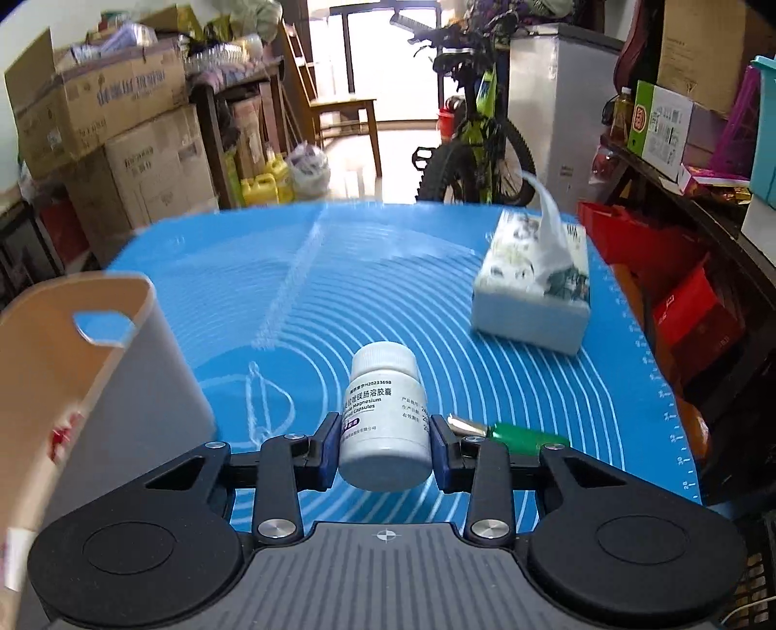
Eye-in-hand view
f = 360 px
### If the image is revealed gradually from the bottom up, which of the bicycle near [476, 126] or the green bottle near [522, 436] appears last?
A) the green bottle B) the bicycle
B) the bicycle

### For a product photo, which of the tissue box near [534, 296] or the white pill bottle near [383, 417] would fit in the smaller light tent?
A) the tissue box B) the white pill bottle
B) the white pill bottle

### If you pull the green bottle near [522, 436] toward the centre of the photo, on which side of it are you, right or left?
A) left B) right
A) left

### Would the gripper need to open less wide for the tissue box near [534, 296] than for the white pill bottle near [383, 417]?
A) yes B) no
B) no

